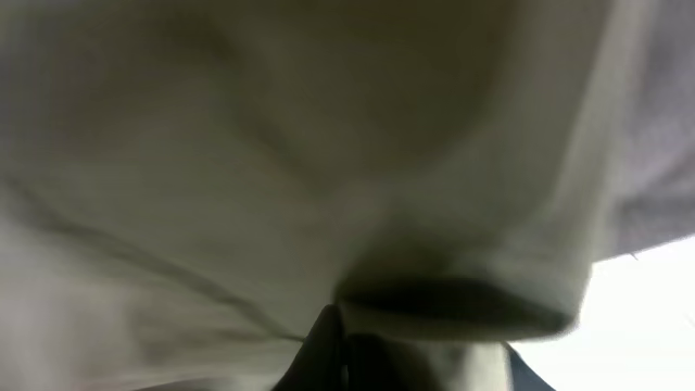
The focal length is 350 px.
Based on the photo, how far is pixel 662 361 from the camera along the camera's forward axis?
12.6 cm

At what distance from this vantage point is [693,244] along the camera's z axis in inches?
4.39

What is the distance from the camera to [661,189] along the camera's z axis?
111 millimetres

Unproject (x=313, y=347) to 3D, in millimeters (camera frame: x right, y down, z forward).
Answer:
(-6, 30, 69)

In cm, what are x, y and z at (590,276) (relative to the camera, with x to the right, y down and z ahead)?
(9.2, 3.1, 13.1)

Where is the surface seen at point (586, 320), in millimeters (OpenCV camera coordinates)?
(95, 50, 137)

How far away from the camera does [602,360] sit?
0.14 meters

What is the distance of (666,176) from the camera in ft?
0.36

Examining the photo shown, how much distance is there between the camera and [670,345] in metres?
0.12

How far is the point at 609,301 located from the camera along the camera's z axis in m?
0.13

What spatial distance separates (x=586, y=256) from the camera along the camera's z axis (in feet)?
0.42

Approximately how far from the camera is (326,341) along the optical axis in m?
0.07

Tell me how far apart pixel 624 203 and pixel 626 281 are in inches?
1.18
